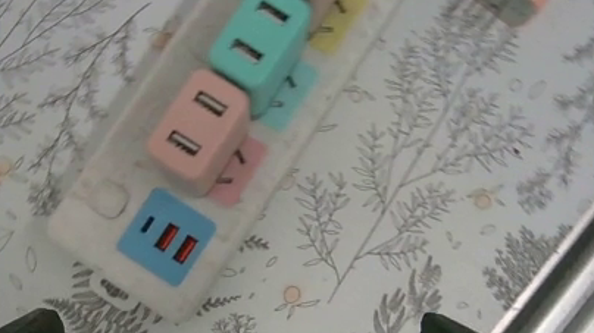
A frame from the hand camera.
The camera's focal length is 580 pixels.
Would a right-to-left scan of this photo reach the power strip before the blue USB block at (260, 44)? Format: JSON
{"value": "no"}
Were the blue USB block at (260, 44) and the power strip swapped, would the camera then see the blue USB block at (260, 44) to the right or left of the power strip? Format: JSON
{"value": "left"}
